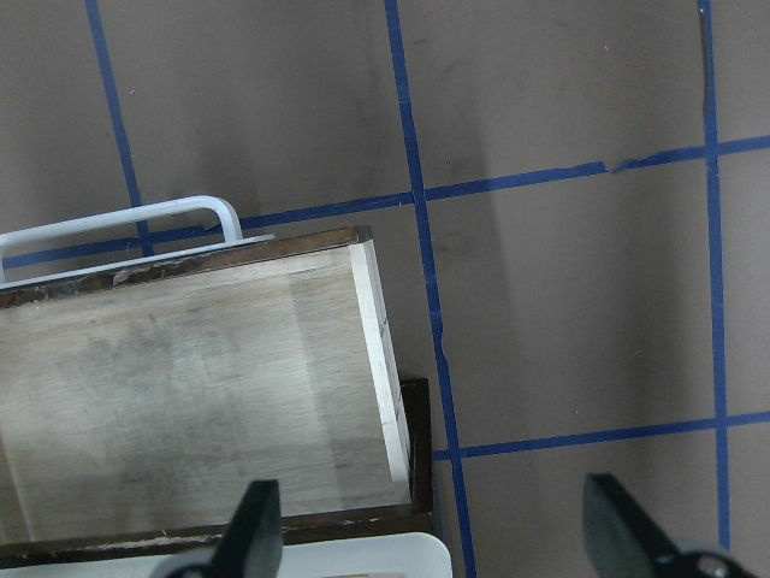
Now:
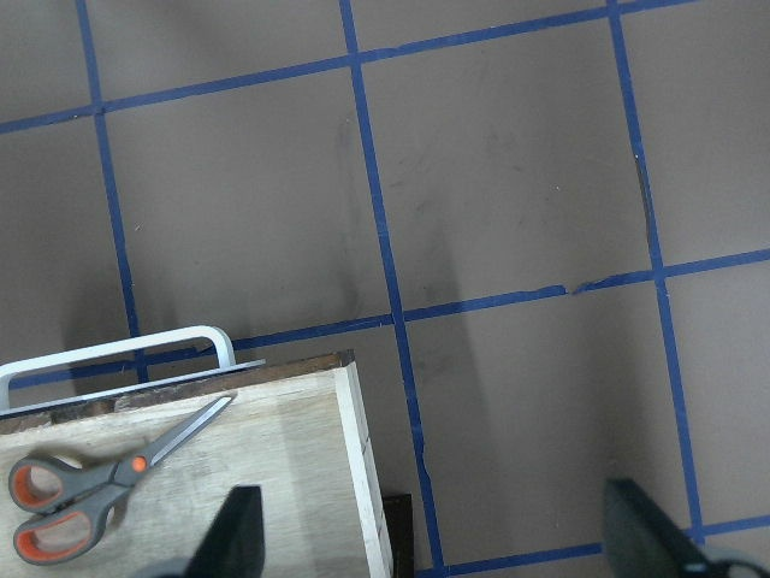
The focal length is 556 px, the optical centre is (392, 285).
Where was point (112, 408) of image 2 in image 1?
[111, 283]
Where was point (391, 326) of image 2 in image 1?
[411, 206]
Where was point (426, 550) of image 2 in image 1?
[442, 433]
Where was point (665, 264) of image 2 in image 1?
[720, 139]
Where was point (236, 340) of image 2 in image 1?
[244, 218]
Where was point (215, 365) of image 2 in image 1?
[221, 240]
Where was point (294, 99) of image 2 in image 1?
out of view
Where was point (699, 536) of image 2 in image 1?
[721, 427]
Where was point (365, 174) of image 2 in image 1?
[385, 28]
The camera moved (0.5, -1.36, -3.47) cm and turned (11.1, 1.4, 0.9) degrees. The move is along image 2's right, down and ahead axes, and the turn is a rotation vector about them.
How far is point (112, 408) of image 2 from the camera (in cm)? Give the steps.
Match in image 1: (111, 283)
Lens distortion: small
Corrected for the turn = (111, 283) rotated by (-11.1, -1.4, -0.9) degrees = (89, 397)
Parallax in x = 89 - 112 = -23 px
Pixels from centre = 89 - 392 = -303 px
Depth = (focal length * move right - pixels from centre * move ahead) / parallax = (556 * 0.5 - (-303) * (-3.47)) / (-23) = (278 - 1051.41) / (-23) = -773.41 / (-23) = 33.6 cm
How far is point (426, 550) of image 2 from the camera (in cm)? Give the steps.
Match in image 1: (442, 433)
Lens distortion: small
Corrected for the turn = (442, 433) rotated by (-11.1, -1.4, -0.9) degrees = (435, 555)
Parallax in x = 435 - 426 = 9 px, too small to triangulate
Depth by eye: about 50.6 cm
